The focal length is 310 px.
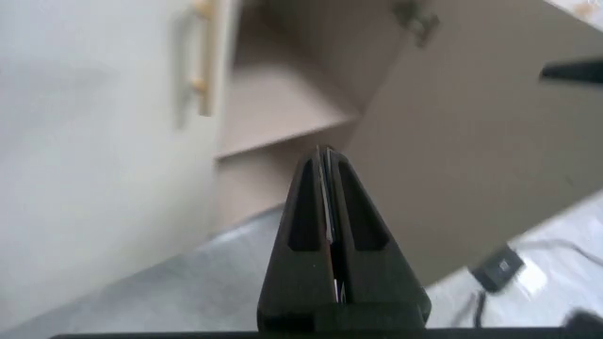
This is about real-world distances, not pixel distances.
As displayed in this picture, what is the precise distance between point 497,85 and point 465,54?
0.075 metres

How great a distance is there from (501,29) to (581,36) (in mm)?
101

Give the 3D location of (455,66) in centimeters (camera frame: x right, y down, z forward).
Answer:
(27.9, -19.3, 55.3)

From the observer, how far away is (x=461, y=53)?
53.9 centimetres

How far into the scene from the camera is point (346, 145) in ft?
2.685

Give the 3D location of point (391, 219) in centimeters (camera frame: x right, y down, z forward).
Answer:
(22.8, 11.8, 77.8)

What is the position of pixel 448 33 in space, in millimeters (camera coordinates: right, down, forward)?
(262, -248, 542)

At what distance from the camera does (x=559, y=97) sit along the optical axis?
1.528 feet

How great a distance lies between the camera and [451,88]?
569 millimetres

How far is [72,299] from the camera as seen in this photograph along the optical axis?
0.621 metres

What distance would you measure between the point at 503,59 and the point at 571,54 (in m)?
0.084

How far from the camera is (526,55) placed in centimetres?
47.7

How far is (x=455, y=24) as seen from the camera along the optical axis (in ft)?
1.738

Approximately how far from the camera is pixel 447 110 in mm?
590

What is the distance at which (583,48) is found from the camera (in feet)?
1.414

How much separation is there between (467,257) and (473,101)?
0.341 meters
